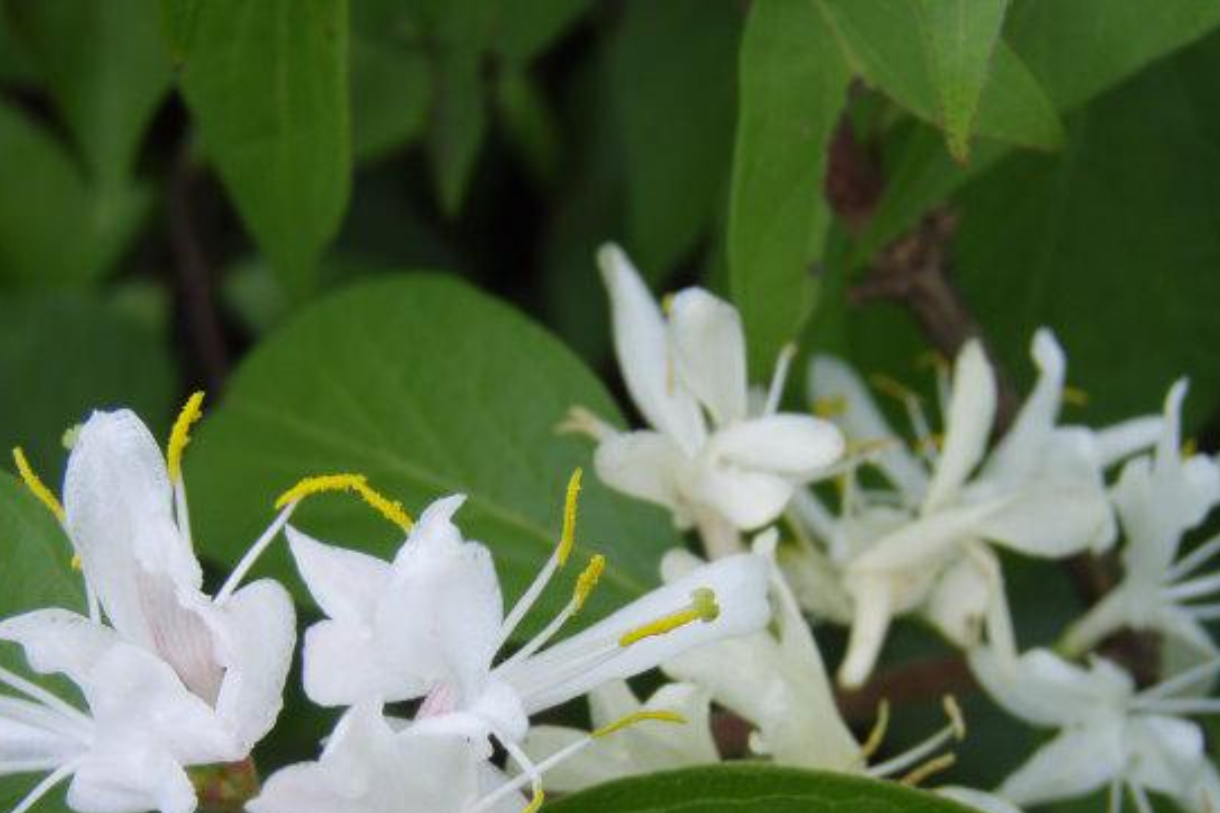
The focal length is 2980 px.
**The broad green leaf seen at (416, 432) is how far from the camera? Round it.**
Roughly 7 inches

